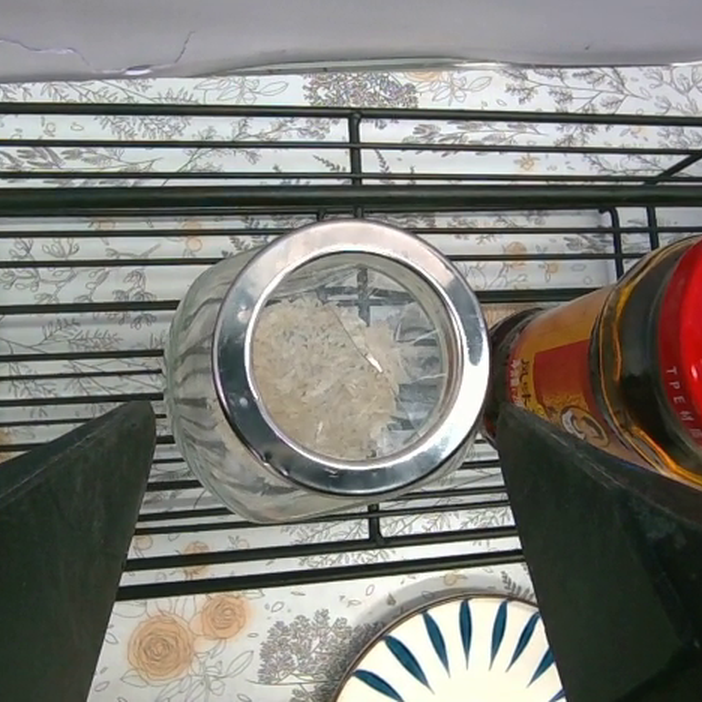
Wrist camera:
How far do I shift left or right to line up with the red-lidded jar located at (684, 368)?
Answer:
Best guess: 0.076 m to the right.
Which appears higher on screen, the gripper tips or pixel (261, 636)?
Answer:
In the image, the gripper tips appear higher than pixel (261, 636).
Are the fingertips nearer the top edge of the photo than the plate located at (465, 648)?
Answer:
Yes.
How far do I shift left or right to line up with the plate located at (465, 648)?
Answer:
Best guess: 0.087 m to the right.
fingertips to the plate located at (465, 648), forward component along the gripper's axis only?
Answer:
Roughly 0.009 m.
